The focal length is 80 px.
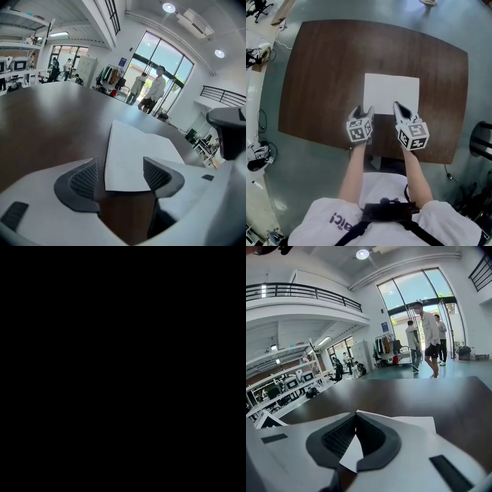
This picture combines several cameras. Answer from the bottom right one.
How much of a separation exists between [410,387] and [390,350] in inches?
135.01

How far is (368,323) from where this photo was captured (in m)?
3.666

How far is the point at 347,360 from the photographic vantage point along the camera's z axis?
15.479 ft

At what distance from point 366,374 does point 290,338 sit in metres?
3.647

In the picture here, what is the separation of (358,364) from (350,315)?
2.108 m

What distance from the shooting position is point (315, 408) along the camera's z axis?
1.404 ft

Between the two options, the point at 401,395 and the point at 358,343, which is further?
the point at 358,343

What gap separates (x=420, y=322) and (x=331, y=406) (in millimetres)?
4428

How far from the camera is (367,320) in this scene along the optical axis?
364.8 centimetres

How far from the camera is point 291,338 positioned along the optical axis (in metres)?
2.098

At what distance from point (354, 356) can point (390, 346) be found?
204.9 cm

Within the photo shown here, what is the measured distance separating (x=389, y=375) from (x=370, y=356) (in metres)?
1.955

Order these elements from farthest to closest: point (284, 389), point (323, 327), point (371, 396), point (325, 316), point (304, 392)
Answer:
point (304, 392), point (323, 327), point (325, 316), point (284, 389), point (371, 396)

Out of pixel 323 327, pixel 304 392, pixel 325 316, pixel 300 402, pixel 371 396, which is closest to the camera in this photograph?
pixel 371 396

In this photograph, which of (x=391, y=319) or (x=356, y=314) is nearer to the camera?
(x=356, y=314)

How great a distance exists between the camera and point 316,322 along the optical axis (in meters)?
2.194

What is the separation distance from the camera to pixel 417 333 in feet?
7.424

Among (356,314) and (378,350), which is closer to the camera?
(356,314)

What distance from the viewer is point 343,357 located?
4.643 m

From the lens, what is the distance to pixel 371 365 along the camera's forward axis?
14.512ft

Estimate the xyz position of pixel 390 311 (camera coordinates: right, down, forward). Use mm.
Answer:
(1137, -2812, 3361)

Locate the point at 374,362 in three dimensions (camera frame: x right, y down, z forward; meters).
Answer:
(0.307, -0.390, 4.387)

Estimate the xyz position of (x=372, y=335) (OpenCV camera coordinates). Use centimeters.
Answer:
(23.0, -173.2, 394.9)
